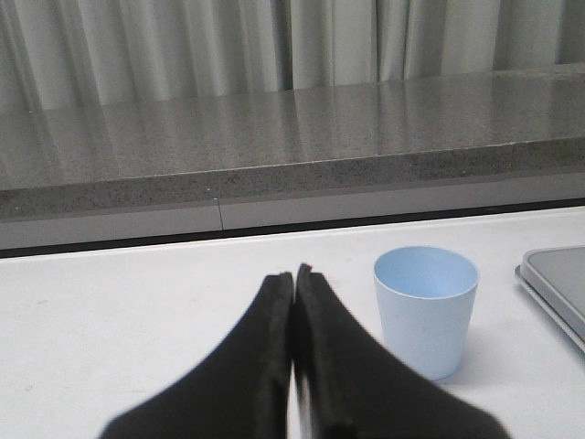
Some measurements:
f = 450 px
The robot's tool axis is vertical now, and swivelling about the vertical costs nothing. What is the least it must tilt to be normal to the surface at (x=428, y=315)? ~84°
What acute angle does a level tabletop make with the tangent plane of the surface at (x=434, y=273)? ~82°
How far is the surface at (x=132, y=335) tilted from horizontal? ~0°
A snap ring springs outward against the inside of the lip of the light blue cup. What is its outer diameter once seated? ~71 mm
